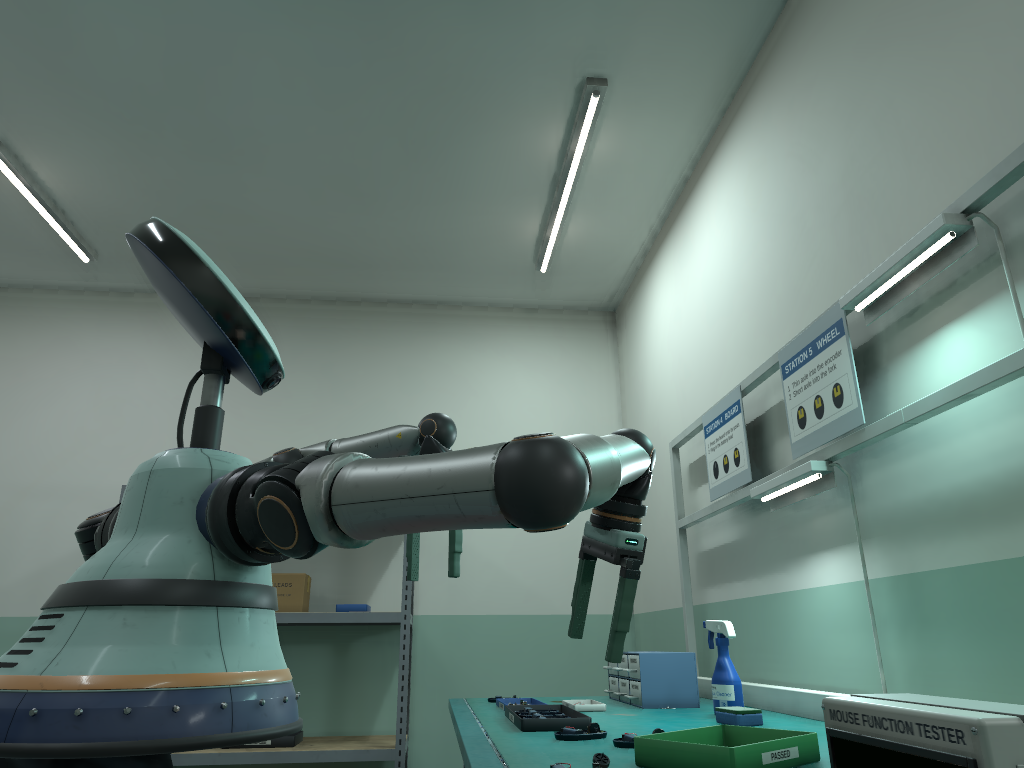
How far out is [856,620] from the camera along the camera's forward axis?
1.646 metres

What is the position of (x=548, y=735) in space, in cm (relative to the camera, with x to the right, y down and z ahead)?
(7.2, 69.6, 142.8)

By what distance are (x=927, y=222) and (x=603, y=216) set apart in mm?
1766

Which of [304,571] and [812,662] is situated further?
[304,571]

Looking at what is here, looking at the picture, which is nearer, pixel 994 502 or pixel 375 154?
pixel 994 502

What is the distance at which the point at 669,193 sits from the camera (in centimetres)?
295.2

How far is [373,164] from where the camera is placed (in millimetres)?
2759

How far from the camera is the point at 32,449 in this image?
342.2 cm

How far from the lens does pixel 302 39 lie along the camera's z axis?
2188mm

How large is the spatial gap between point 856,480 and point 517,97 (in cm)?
161.0

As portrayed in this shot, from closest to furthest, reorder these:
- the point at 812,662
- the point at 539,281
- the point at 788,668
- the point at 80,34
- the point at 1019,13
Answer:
the point at 1019,13, the point at 812,662, the point at 788,668, the point at 80,34, the point at 539,281

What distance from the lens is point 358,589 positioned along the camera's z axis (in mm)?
3364

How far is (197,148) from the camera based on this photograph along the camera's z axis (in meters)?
2.663

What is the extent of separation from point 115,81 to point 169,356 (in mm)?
1613

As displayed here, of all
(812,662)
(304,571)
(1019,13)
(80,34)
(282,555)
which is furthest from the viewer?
(304,571)

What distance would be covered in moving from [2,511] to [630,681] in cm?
295.8

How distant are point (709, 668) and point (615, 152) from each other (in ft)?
6.198

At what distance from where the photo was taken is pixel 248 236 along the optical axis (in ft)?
10.623

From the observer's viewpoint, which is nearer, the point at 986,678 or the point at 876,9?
the point at 986,678

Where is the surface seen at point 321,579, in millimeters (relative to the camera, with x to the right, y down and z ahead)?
(-888, 911, 3361)

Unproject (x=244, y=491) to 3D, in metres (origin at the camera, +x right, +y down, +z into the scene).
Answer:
(-0.297, 0.119, 0.800)

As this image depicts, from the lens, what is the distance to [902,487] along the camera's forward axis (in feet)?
4.914

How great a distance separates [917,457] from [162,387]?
333.2 centimetres
